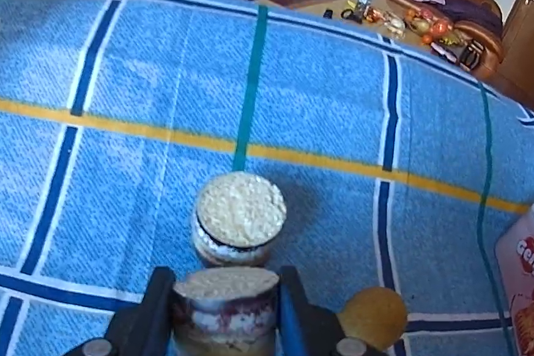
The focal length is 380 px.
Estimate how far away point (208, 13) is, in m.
0.184
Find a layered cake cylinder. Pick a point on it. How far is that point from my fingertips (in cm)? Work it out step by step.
Where the fingertips would meet: pixel (223, 281), depth: about 13.1 cm
Layered cake cylinder: pixel (224, 331), depth: about 9.8 cm
Ahead = object depth - fingertip depth = 9.8 - 13.1 = -3.3 cm
Right of the fingertips: about 0.0 cm
Down from the fingertips: about 0.6 cm
Total distance = sqrt(ahead^2 + right^2 + down^2) = sqrt((-3.3)^2 + 0.0^2 + 0.6^2) = 3.4 cm
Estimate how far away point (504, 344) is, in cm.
14.4
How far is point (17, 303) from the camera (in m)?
0.119
